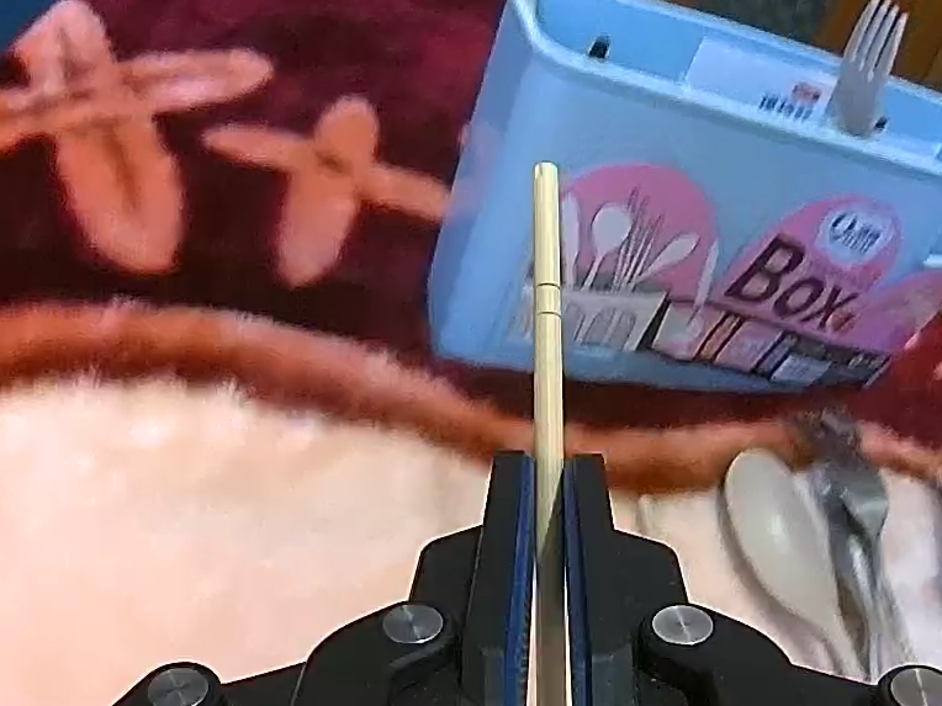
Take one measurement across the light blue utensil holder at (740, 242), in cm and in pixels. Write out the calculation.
Real span: about 12.4 cm
Edge pixels: (672, 386), (763, 33)
Apparent span = sqrt((763 - 672)^2 + (386 - 33)^2) = 365 px
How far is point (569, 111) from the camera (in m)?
0.18
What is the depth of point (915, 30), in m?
1.36
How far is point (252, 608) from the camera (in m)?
0.15
